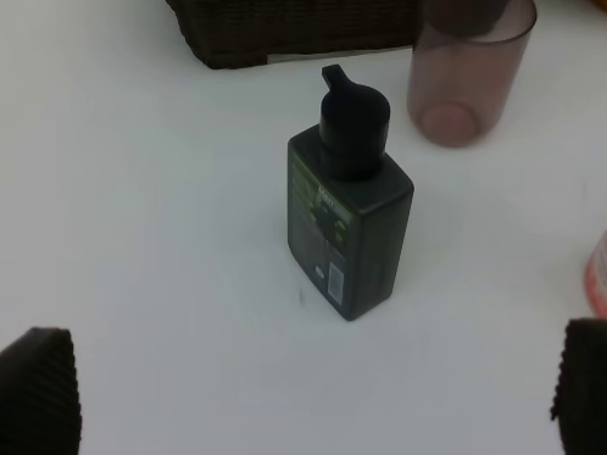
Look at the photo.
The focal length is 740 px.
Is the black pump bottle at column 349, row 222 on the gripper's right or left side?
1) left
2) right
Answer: 2
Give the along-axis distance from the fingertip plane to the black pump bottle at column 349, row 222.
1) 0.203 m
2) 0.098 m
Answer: 1
